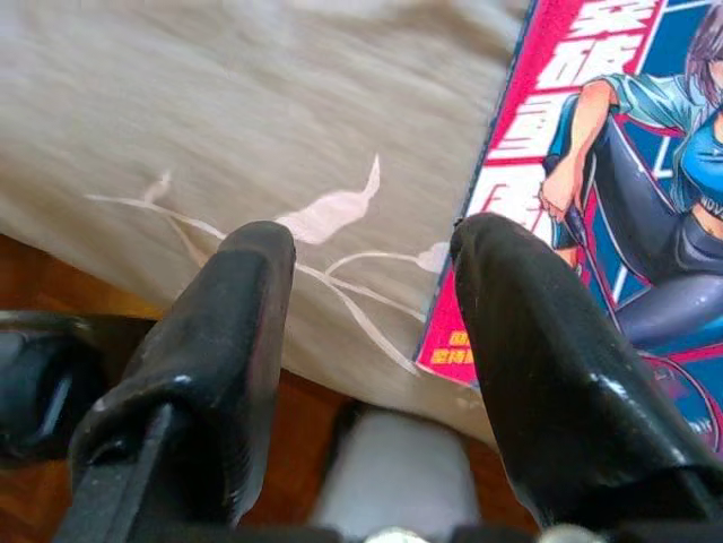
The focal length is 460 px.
[request] Please identify which of the spot at pixel (603,154) and the spot at pixel (411,399) is nearest the camera. Return JSON.
[reply] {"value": "spot at pixel (603,154)"}
[request] What's the camera depth reading for the spot at pixel (113,80) (cm)? Return JSON.
[reply] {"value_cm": 20.3}
[request] Is the separation between the spot at pixel (14,170) and the camera under 10 cm? Return JSON.
[reply] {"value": false}
[request] Distance of the spot at pixel (458,153) from the lens (cm)? Return JSON.
[reply] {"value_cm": 18.9}
[request] If I drew a straight line from the spot at pixel (411,399) to the spot at pixel (113,80), how long would it be (cm)? Return JSON.
[reply] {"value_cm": 20.6}
[request] How far is the spot at pixel (364,252) from where the picture was taken (cm)? Return JSON.
[reply] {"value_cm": 19.8}
[request] How far is the spot at pixel (401,119) from me, looking through this camera (cm)? Return JSON.
[reply] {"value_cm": 19.0}
